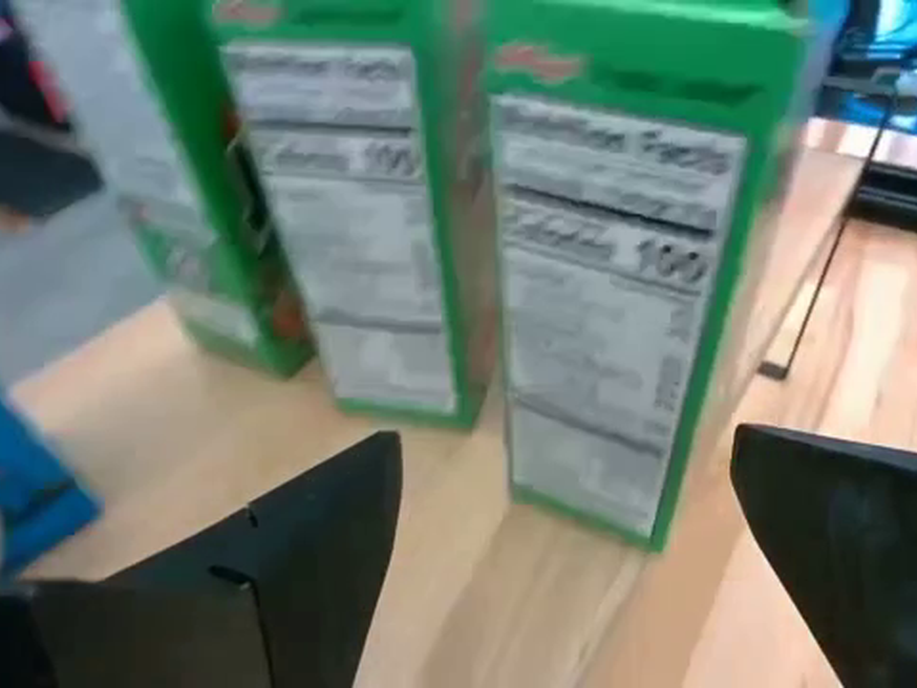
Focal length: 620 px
1. Where is the shelf green box near [652, 92] left-right relative to the gripper fingers, and how far? Give it in cm.
0.9 right
2. Camera distance of the shelf green box near [652, 92]? Give it in cm.
8.0
